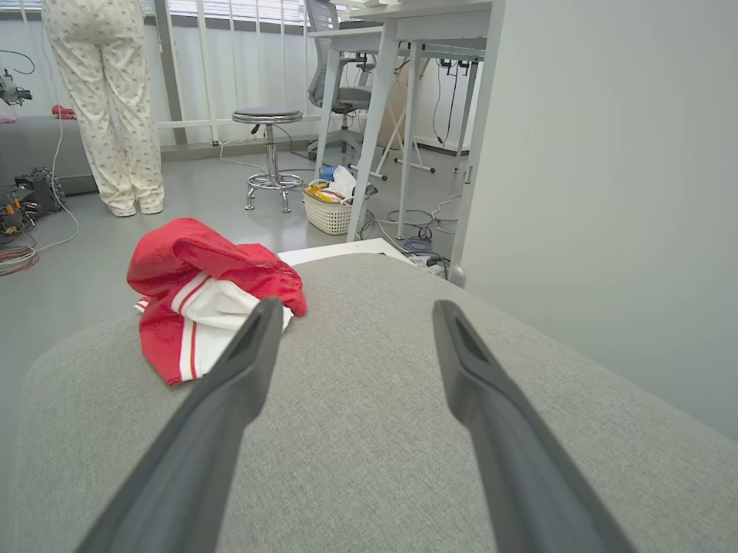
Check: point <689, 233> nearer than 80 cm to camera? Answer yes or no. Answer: Yes
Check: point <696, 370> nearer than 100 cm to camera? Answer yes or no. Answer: Yes
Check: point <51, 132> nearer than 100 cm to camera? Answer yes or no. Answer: No
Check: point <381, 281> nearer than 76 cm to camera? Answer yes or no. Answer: Yes
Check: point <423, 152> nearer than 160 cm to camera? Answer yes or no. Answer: No
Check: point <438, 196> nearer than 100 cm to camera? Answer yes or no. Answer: No
